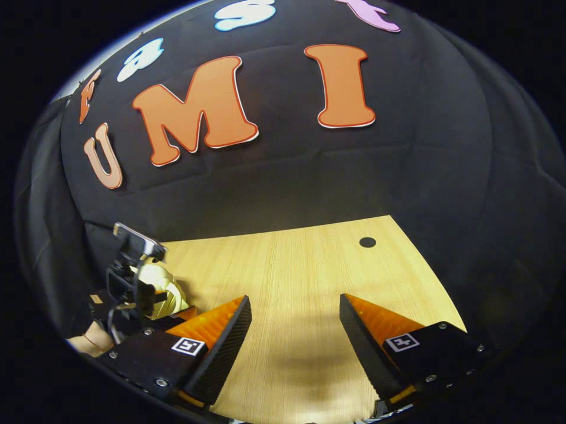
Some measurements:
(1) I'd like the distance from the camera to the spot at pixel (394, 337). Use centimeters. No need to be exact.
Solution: That's 6 cm.
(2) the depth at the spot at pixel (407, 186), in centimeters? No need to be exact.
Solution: About 56 cm from the camera.
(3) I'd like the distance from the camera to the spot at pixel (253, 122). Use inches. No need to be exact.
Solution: 17 in, roughly.
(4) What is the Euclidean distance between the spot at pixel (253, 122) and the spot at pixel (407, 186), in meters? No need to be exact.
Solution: Best guess: 0.54 m.
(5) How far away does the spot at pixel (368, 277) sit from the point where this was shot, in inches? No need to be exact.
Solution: It's about 17 in away.
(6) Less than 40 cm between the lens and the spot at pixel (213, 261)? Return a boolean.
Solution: false
